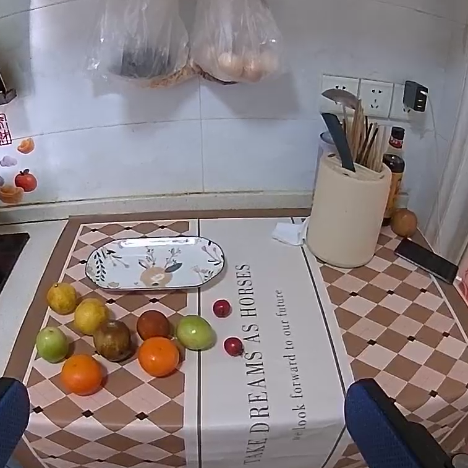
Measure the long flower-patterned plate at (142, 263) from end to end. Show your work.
Physical span ≈ 28.1 cm
Edge pixels: (86, 265), (224, 262)
Span in the image = √((224 − 86)² + (265 − 262)²) = 138 px
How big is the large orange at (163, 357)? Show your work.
Physical span ≈ 6.5 cm
Edge pixels: (137, 357), (180, 357)
Span in the image = 180 − 137 = 43 px
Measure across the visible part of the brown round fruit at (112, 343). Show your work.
Physical span ≈ 6.5 cm
Edge pixels: (112, 320), (112, 361)
Span in the image = 361 − 320 = 41 px
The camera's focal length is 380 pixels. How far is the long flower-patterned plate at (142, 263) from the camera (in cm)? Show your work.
Depth = focal length × physical span ÷ span in the image = 380 × 28.1 ÷ 138 = 77.4 cm
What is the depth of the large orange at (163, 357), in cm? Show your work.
Depth = focal length × physical span ÷ span in the image = 380 × 6.5 ÷ 43 = 57.4 cm
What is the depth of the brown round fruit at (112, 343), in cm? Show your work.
Depth = focal length × physical span ÷ span in the image = 380 × 6.5 ÷ 41 = 60.2 cm
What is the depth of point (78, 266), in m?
0.801
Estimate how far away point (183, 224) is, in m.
0.897
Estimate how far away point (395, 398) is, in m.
0.512
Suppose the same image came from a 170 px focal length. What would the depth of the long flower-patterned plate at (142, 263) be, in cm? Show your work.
Depth = focal length × physical span ÷ span in the image = 170 × 28.1 ÷ 138 = 34.6 cm
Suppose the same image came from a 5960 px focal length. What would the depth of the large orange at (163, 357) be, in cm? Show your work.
Depth = focal length × physical span ÷ span in the image = 5960 × 6.5 ÷ 43 = 900.9 cm
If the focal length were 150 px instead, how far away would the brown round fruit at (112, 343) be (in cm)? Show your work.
Depth = focal length × physical span ÷ span in the image = 150 × 6.5 ÷ 41 = 23.8 cm
